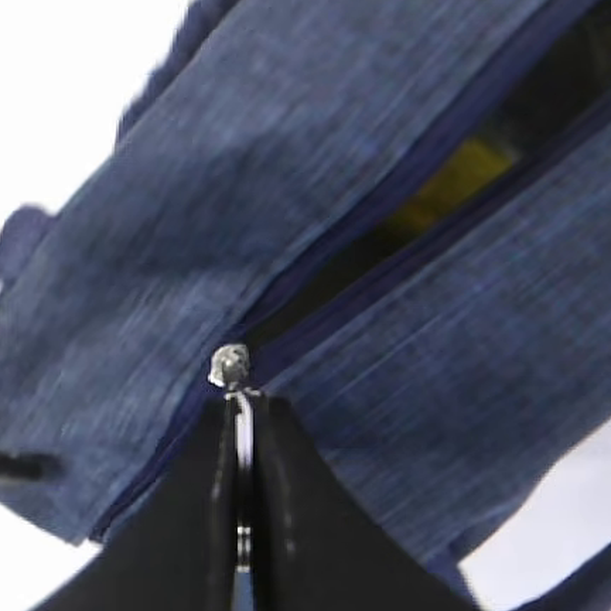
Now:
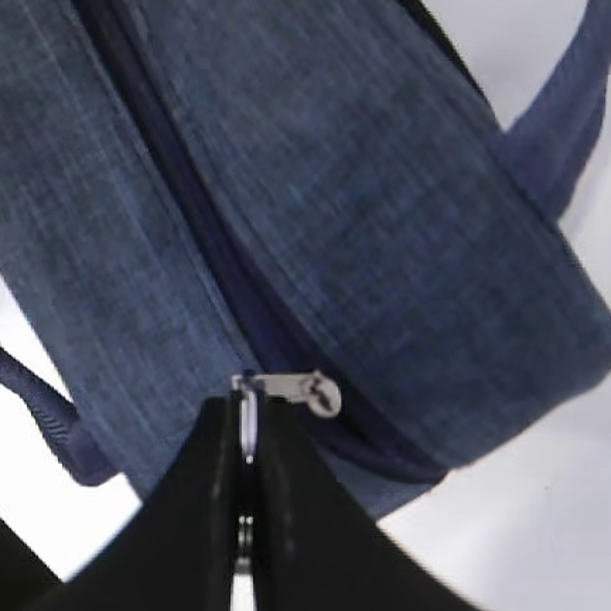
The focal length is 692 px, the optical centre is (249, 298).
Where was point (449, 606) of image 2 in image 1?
on the gripper
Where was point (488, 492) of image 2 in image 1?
hidden
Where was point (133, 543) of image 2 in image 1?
on the gripper
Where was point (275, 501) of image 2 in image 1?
on the gripper
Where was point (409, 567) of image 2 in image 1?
on the gripper
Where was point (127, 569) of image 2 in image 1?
on the gripper
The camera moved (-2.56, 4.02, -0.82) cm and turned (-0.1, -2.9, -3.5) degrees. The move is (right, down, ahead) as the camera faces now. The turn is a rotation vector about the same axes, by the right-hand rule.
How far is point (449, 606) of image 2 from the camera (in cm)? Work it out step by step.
Same point in image 1: it moves with the camera, so can't triangulate
Estimated depth ~ 6.5 cm
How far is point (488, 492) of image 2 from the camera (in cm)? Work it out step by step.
Same point in image 1: hidden, so can't triangulate
Estimated depth ~ 30.5 cm
